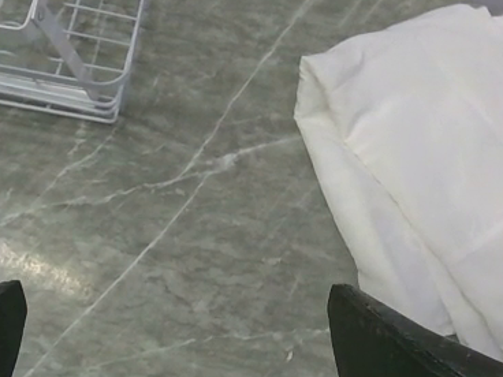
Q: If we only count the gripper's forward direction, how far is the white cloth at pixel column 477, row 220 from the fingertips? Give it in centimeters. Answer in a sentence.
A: Measured along the approach axis, the fingertips are short of the white cloth at pixel column 477, row 220 by 23.3 centimeters.
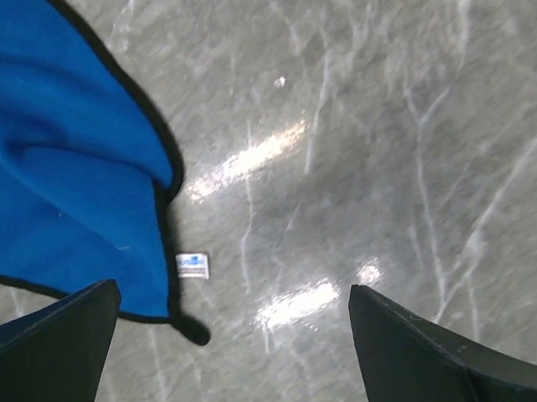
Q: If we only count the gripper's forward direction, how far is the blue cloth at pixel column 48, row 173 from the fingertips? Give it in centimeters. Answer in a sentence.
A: Measured along the approach axis, the fingertips are short of the blue cloth at pixel column 48, row 173 by 14.1 centimeters.
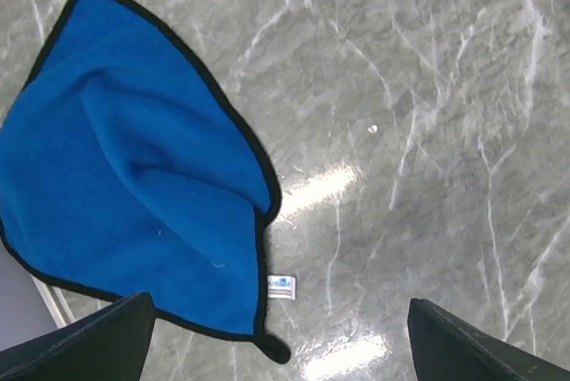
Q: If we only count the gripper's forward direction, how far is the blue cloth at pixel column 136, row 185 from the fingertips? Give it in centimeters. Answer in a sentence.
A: Measured along the approach axis, the fingertips are short of the blue cloth at pixel column 136, row 185 by 18.3 centimeters.
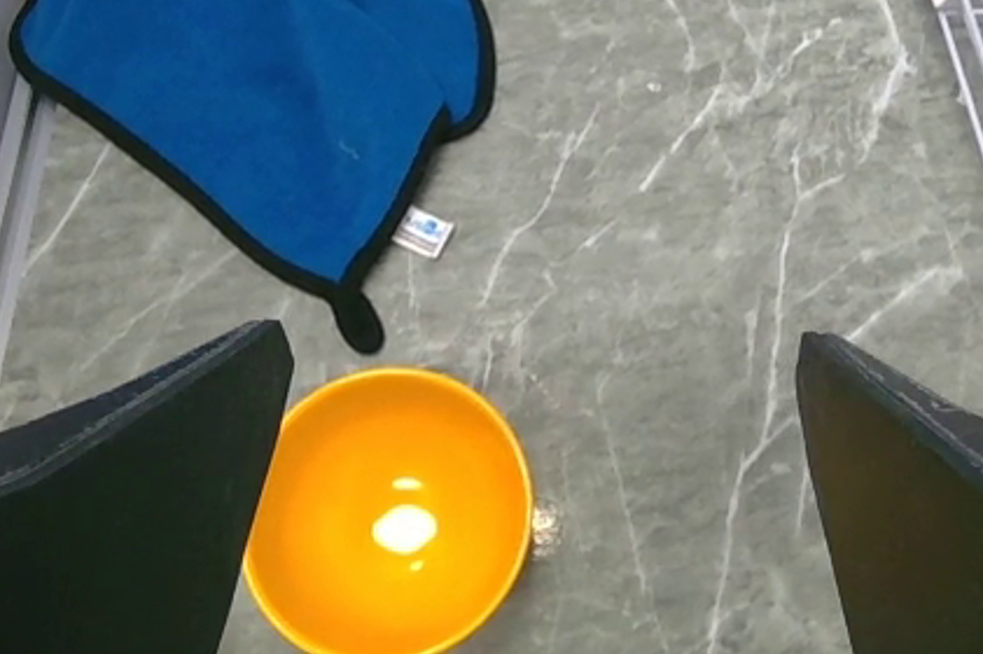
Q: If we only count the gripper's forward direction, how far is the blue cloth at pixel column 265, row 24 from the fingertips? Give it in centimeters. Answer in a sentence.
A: Measured along the approach axis, the fingertips are short of the blue cloth at pixel column 265, row 24 by 33.3 centimeters.
